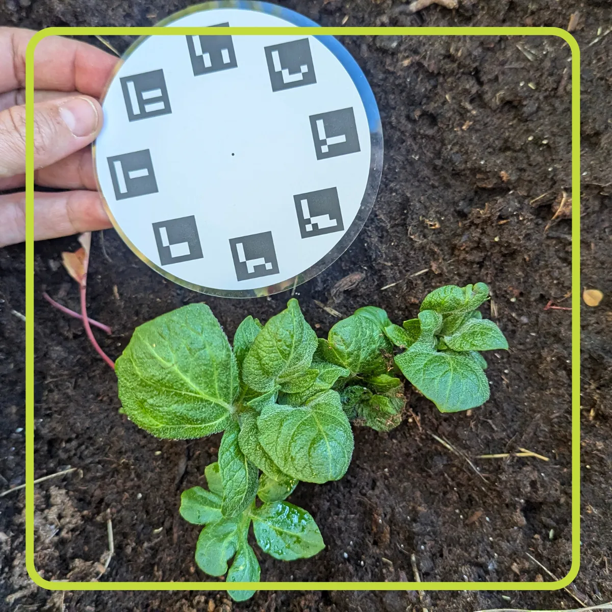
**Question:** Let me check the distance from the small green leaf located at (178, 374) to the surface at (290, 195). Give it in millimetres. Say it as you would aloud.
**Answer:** one hundred five millimetres

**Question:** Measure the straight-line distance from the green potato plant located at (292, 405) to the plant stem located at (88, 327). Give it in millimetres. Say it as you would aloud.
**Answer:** one hundred eleven millimetres

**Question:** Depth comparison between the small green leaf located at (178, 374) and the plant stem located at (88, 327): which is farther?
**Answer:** the plant stem

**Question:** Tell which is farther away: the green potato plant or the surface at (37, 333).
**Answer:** the surface at (37, 333)

